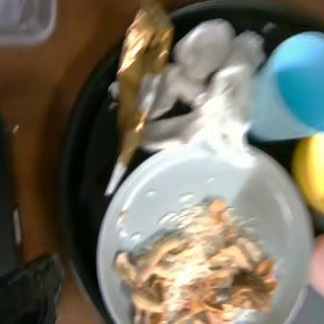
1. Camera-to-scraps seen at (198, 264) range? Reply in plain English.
That's 245 millimetres.
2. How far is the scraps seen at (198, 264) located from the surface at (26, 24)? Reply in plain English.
Roughly 249 millimetres in a straight line.
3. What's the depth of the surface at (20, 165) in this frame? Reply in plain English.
It's 254 millimetres away.
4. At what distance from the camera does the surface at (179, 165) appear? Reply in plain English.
256 millimetres, roughly.
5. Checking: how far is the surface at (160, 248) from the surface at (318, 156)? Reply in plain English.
Roughly 184 millimetres.
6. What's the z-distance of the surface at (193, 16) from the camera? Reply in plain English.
Close to 276 millimetres.
